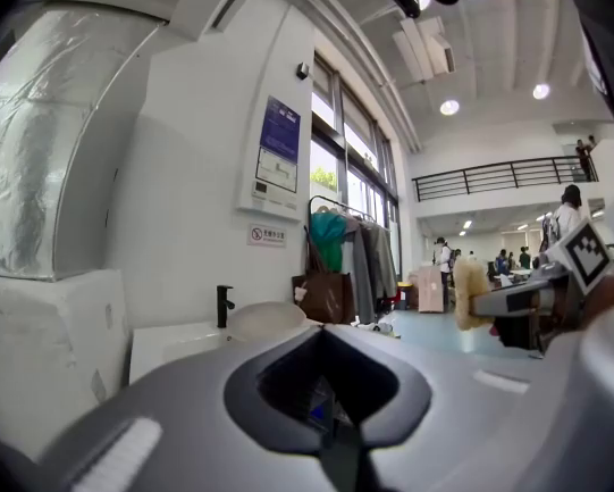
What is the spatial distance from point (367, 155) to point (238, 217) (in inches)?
114.57

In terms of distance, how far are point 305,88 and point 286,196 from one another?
114.0 cm

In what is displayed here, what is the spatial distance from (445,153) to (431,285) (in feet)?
13.24

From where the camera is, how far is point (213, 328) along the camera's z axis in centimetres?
63.4

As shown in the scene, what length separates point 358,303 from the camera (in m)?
1.05

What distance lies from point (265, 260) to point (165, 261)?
49.8cm

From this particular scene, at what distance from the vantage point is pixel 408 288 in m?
3.42

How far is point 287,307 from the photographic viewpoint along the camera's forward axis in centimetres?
76.1

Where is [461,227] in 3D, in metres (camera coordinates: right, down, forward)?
(5.016, -0.587, 4.415)

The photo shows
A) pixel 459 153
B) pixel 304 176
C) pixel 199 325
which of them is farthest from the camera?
pixel 459 153

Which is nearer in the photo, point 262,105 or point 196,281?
point 196,281

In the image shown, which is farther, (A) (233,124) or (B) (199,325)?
(A) (233,124)

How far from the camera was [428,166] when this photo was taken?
14.171 feet

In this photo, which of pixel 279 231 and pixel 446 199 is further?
pixel 446 199

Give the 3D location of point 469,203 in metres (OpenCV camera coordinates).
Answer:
(4.570, -1.189, 3.653)

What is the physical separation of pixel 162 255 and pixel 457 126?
6.98 metres

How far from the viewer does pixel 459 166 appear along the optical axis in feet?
12.09

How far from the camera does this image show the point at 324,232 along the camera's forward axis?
3.922 ft

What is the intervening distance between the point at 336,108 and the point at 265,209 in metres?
2.40

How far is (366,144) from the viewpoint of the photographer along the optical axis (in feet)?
9.92

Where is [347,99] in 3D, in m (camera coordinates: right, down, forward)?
(0.760, -2.825, 2.653)

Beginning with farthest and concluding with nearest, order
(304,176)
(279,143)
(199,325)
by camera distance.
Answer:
(304,176) → (279,143) → (199,325)

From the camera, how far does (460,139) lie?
11.599 feet
